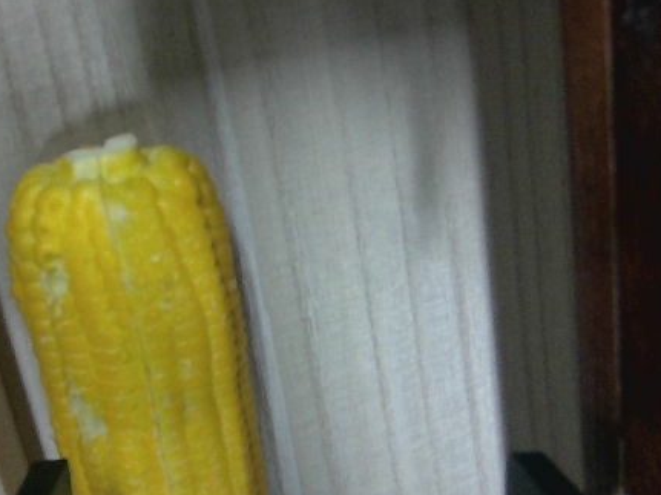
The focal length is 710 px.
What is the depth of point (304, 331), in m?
0.209
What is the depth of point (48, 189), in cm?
15.1
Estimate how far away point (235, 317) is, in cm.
17.0
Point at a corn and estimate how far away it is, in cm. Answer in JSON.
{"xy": [120, 245], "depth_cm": 14.9}
